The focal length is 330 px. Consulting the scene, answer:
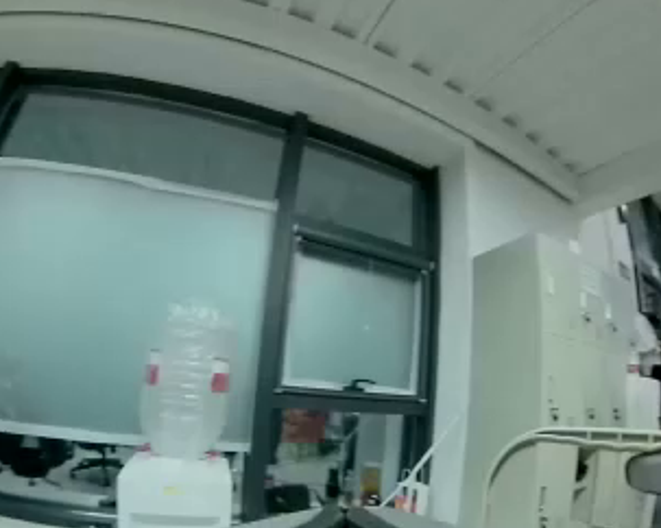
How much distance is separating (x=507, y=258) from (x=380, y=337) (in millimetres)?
746

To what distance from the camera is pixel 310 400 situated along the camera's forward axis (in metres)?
1.436

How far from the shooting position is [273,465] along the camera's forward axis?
1.390 m

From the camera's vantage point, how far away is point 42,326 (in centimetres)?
118.0

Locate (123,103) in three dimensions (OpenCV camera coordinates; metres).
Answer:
(-1.087, -0.904, 1.618)

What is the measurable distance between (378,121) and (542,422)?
1724mm

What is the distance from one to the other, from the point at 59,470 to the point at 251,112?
81.29 inches

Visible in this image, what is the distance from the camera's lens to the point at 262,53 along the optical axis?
5.172 feet

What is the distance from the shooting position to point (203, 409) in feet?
2.711

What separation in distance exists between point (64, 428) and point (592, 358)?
95.71 inches

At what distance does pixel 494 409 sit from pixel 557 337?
0.422m

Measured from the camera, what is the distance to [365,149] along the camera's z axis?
2027 millimetres

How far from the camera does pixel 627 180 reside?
1910 mm

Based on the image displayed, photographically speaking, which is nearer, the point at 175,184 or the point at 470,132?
the point at 175,184

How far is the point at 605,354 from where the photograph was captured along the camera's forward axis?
132.0 centimetres

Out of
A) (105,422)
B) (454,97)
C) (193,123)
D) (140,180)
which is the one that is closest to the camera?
(105,422)

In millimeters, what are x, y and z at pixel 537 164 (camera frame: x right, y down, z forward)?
(1402, -747, 2097)

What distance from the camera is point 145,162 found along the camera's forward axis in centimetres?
157.1

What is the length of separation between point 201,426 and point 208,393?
0.321 feet

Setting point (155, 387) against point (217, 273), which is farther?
point (217, 273)

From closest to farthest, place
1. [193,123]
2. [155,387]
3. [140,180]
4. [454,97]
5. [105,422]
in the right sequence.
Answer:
[155,387]
[105,422]
[140,180]
[193,123]
[454,97]

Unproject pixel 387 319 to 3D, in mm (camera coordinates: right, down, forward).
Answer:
(306, 293, 1744)

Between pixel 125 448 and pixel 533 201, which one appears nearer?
pixel 125 448
